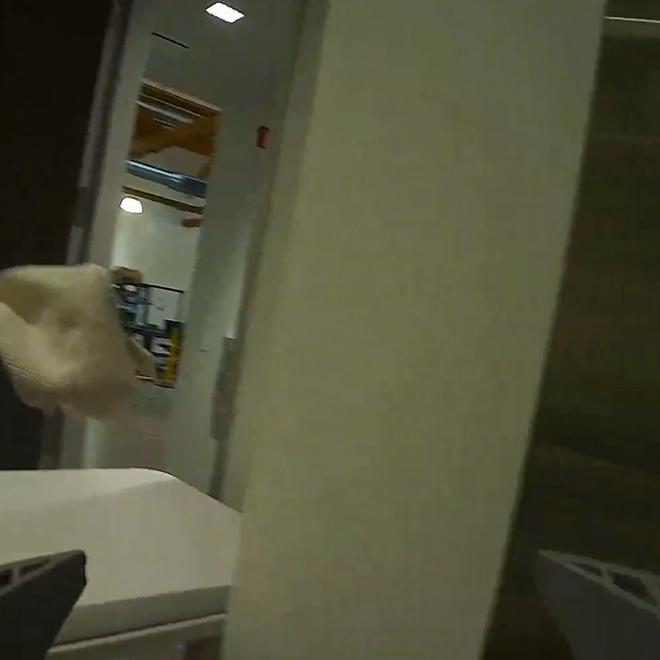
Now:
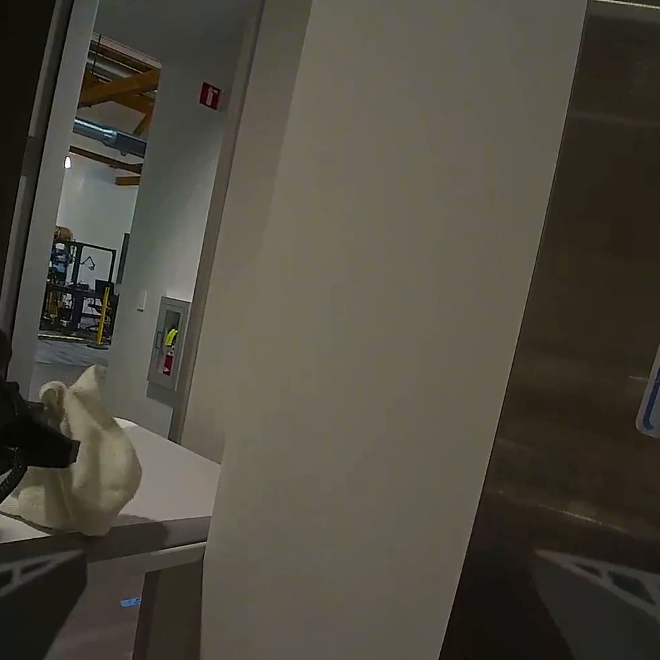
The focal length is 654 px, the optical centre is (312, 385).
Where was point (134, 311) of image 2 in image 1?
[197, 352]
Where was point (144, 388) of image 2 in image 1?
[207, 433]
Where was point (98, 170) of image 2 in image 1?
[166, 213]
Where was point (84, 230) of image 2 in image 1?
[154, 271]
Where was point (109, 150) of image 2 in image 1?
[176, 194]
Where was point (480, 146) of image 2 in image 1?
[498, 190]
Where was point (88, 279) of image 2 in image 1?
[157, 320]
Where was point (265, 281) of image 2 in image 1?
[281, 339]
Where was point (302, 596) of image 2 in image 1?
out of view
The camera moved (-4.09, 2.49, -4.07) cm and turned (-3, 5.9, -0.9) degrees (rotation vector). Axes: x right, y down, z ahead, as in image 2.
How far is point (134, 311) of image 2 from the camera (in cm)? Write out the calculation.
In image 1: (197, 352)
Lens distortion: small
With the camera's turn undone = (197, 352) rotated by (3, -5.9, 0.9) degrees = (126, 314)
Parallax in x = 126 - 134 = -8 px, too small to triangulate
Depth by eye ≈ 416.0 cm
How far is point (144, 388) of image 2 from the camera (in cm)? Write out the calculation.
In image 1: (207, 433)
Lens distortion: small
With the camera's turn undone = (207, 433) rotated by (3, -5.9, 0.9) degrees = (136, 397)
Parallax in y = 397 - 388 = 9 px, too small to triangulate
Depth by eye ≈ 402.9 cm
